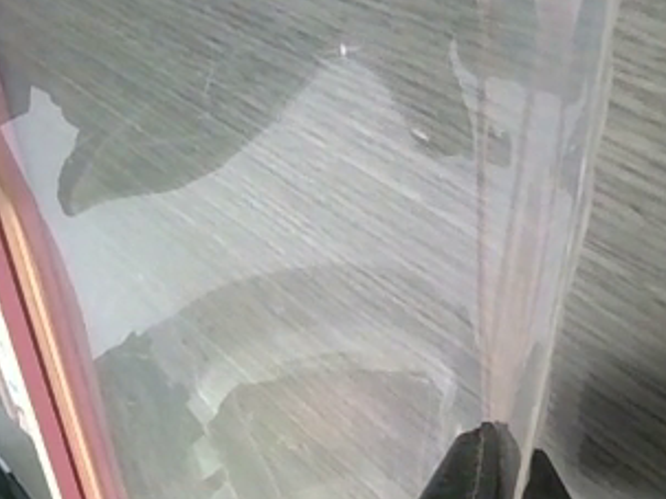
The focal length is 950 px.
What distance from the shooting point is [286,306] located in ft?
0.694

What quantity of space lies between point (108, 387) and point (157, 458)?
35mm

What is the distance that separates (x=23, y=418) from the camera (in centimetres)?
50.4

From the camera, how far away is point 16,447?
562 millimetres

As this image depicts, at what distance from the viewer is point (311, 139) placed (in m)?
0.179

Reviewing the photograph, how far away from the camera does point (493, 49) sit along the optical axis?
5.11 inches

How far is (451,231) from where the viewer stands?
15.1 cm

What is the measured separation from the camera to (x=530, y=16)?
0.122 metres

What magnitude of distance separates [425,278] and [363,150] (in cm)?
2.4

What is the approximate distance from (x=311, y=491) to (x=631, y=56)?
6.05 inches

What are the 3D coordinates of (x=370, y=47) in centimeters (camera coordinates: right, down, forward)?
(0.7, -3.1, 15.5)

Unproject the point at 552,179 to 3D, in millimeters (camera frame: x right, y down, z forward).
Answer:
(30, -10, 128)

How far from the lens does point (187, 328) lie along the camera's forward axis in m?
0.267

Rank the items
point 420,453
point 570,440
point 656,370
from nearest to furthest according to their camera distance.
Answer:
point 656,370, point 570,440, point 420,453

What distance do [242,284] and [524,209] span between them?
0.345 ft

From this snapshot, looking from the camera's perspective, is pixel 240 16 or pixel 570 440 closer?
pixel 570 440

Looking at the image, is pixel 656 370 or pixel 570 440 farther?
pixel 570 440
